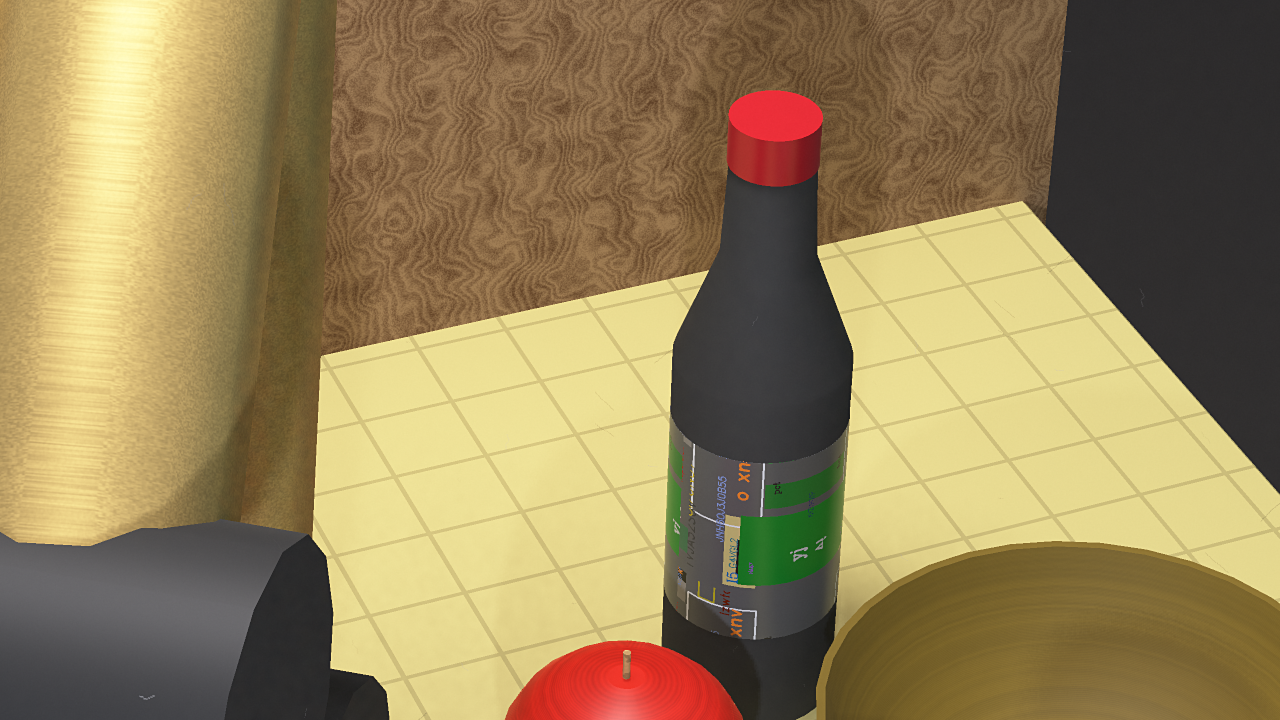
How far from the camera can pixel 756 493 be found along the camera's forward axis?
4.502 feet

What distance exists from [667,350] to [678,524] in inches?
8.65

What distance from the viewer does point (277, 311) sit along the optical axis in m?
1.099

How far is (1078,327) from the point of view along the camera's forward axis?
1.631 meters

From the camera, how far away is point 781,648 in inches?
55.66

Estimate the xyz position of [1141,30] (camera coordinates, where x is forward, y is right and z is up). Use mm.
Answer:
(3171, 382, 251)

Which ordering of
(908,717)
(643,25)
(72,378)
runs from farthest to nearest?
1. (643,25)
2. (908,717)
3. (72,378)

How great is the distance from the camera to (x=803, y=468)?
4.496 ft

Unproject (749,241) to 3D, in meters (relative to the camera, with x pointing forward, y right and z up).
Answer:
(1.333, 0.035, 0.038)

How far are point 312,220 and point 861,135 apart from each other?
577 mm

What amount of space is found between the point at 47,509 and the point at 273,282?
6.98 inches

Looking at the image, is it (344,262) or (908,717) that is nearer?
(908,717)

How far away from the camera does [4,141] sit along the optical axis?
961 mm

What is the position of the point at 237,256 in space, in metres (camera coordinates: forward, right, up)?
(0.961, -0.093, 0.024)

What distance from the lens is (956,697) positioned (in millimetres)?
1425

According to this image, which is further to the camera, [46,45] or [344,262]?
[344,262]

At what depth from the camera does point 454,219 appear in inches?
62.63

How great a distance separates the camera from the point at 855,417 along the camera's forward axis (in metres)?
1.579

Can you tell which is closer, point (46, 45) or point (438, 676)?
point (46, 45)

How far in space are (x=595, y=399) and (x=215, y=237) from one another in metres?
0.634

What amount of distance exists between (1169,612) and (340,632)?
29.0cm

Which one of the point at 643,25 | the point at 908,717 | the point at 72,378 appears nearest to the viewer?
the point at 72,378
